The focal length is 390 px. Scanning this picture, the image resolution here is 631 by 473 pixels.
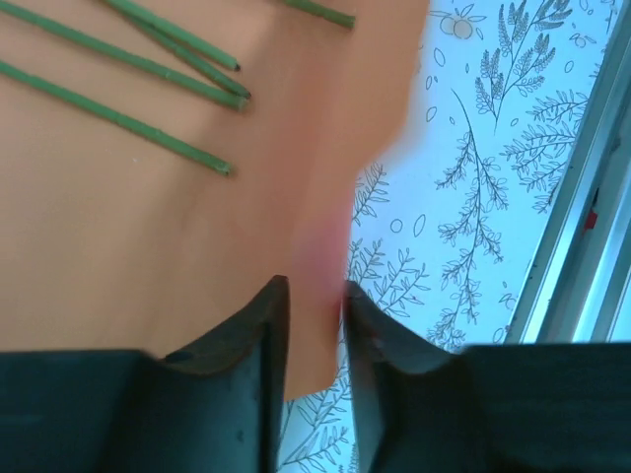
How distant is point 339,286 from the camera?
0.172 metres

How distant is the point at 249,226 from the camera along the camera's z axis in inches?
6.71

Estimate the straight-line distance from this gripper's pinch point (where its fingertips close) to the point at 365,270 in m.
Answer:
0.035

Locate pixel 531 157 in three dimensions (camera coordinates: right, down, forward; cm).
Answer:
(11.1, -4.1, 19.4)

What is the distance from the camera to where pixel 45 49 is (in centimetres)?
16.8

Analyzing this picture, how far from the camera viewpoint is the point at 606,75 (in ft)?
0.675

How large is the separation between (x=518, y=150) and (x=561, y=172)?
0.026 m

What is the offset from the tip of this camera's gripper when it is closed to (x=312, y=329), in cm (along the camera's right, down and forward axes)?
(-0.1, 2.1, 1.8)

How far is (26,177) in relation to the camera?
0.528 feet

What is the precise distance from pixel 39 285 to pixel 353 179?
14.1 cm

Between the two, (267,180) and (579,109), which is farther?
(579,109)

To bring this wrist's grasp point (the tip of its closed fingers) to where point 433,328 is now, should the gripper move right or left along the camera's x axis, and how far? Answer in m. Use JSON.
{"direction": "right", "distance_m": 0.055}

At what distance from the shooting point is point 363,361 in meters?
0.080

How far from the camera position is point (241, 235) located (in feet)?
0.556

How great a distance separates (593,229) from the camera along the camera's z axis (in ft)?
0.642

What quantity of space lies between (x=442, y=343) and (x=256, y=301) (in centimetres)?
10.0

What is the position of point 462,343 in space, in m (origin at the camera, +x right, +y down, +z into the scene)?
(0.070, 0.049, 0.178)

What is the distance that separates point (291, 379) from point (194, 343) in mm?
88

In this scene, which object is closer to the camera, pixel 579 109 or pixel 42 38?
pixel 42 38

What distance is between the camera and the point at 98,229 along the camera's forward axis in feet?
0.531

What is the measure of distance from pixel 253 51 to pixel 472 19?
4.54 inches

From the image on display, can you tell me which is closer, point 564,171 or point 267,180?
point 267,180

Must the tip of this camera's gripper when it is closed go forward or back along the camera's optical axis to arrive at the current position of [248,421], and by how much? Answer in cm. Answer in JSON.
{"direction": "back", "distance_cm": 7.9}

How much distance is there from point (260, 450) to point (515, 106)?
0.197 meters

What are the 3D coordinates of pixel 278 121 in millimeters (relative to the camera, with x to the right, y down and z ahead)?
(-15, -53, 178)
